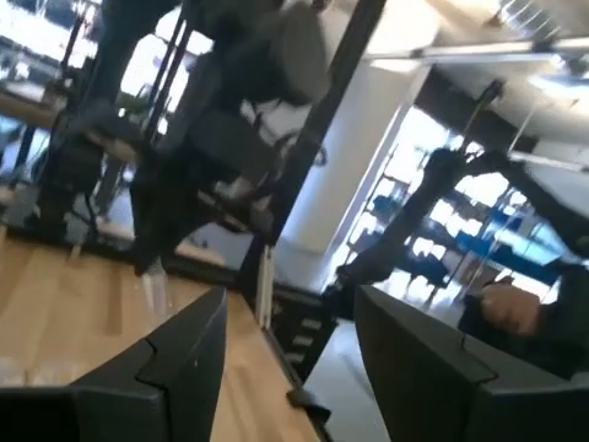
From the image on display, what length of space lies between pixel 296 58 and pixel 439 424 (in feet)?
0.911

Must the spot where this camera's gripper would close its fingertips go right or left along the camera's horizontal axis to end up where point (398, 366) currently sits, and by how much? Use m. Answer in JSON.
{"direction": "right", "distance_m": 0.021}

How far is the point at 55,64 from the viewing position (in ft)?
10.139

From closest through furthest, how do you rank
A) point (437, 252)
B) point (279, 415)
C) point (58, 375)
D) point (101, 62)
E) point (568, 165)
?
point (58, 375) → point (279, 415) → point (101, 62) → point (437, 252) → point (568, 165)

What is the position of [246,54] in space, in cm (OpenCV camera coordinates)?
(-3.8, -12.7, 30.3)

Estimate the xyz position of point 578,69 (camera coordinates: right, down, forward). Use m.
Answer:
(2.337, -1.252, 3.494)

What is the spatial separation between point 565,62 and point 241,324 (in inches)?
155.19

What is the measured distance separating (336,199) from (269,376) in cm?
411.3

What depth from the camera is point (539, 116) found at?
185.41 inches

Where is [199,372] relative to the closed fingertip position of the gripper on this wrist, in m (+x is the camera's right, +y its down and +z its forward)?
(-0.018, 0.008, -0.039)

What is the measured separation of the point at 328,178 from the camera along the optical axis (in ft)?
14.949

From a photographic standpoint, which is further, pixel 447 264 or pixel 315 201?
pixel 315 201

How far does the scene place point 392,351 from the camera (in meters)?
0.086

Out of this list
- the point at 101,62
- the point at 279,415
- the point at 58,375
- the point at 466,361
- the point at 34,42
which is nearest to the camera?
the point at 466,361

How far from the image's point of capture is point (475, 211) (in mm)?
4071

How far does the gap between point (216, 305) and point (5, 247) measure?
1.938ft

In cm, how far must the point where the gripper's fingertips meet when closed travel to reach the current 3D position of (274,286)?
70.8

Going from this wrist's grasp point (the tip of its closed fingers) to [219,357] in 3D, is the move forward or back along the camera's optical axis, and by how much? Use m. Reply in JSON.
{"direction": "back", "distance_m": 0.020}

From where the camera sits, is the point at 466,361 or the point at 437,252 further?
the point at 437,252

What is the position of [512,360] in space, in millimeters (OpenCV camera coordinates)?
(36, 23, 69)

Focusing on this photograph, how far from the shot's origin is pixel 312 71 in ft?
1.023

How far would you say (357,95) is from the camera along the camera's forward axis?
14.751ft

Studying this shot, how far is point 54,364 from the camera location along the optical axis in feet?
1.230

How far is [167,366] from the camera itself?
61mm

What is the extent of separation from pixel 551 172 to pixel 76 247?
17.192 feet

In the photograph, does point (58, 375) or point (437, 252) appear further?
point (437, 252)

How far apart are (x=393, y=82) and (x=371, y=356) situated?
478.8 centimetres
